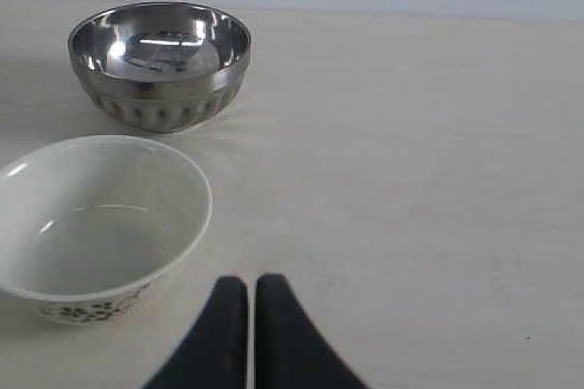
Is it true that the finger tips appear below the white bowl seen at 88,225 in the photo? yes
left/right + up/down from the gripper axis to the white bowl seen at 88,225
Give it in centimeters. left by 10.2, down by 9.3
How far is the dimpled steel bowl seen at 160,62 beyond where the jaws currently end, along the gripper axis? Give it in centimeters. 37.6
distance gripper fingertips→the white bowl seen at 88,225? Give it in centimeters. 26.7
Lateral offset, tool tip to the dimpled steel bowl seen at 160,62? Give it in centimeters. left by 7.4
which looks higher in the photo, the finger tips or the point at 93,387 the finger tips
